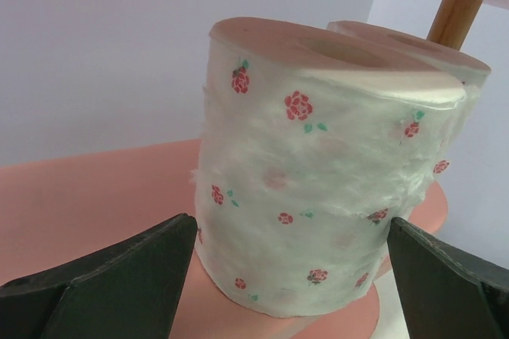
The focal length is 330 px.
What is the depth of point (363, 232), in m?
0.132
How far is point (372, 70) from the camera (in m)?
0.106
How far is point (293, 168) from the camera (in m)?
0.112
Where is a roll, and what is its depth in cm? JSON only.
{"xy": [329, 109], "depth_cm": 10.0}
